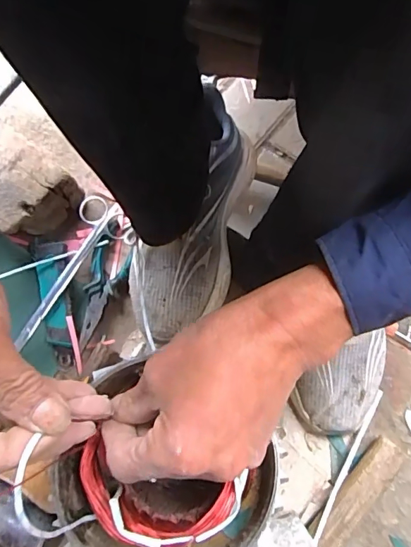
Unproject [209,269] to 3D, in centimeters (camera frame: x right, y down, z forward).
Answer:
(0.5, -0.2, 46.0)

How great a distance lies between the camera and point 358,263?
225 millimetres

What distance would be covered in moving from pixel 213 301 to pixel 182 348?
0.223 meters

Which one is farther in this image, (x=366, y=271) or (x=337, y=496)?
(x=337, y=496)

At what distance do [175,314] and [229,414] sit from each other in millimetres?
224

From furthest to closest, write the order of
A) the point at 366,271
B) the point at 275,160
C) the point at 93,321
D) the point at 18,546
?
the point at 275,160, the point at 93,321, the point at 18,546, the point at 366,271

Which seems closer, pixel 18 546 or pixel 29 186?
pixel 18 546

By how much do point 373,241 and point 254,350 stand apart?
0.083 meters

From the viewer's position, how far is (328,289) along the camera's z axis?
0.761 ft

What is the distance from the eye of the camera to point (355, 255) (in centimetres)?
22.7

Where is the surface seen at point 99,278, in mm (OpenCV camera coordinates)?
(-118, 7, 522)

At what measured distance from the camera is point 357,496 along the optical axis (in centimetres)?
41.4

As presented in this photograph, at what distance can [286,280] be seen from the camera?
24.0 cm

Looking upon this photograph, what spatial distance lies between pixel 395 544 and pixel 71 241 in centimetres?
47.5

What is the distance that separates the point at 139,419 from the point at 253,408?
3.05 inches

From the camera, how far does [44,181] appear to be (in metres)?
0.517

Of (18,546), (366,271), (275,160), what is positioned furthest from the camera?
(275,160)

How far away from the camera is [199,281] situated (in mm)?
449

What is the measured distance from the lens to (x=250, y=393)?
22.9 centimetres

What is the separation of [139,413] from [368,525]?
0.308 meters

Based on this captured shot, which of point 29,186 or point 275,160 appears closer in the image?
point 29,186

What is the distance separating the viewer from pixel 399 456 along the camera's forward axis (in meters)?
0.424

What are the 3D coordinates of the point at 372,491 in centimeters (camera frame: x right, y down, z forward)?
(16.3, 21.2, 41.5)
